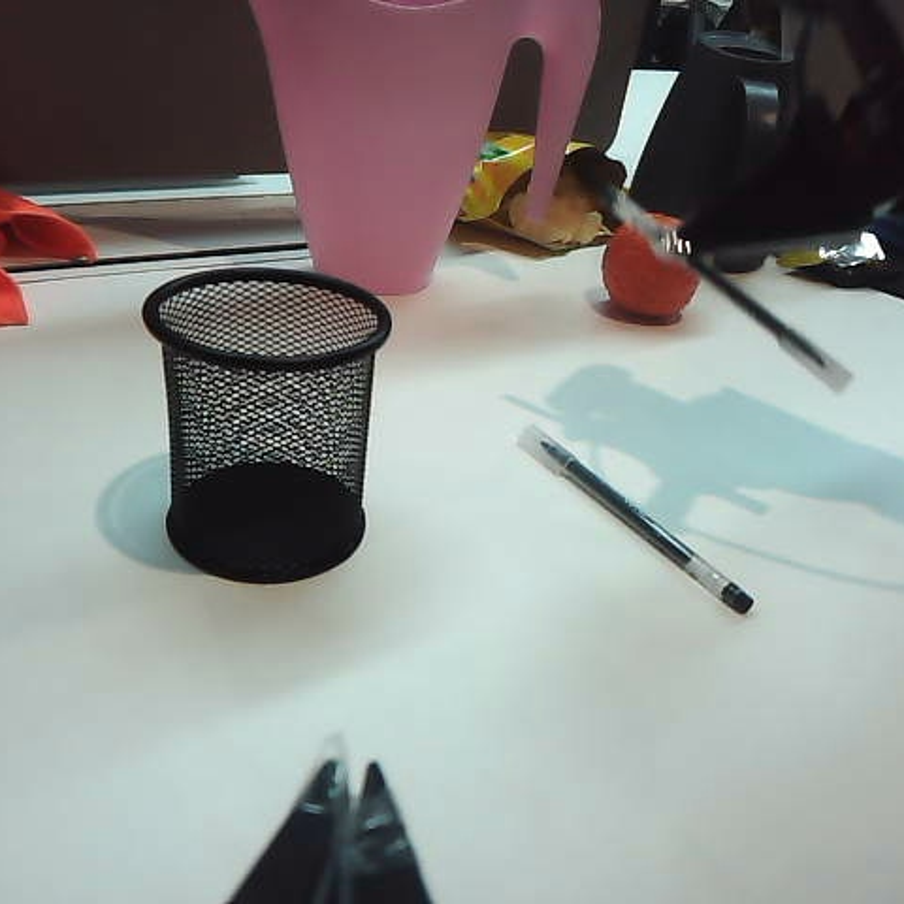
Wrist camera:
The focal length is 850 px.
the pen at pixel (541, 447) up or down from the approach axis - down
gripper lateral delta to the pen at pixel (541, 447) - right 0.06 m
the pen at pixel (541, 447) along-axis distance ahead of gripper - 0.33 m
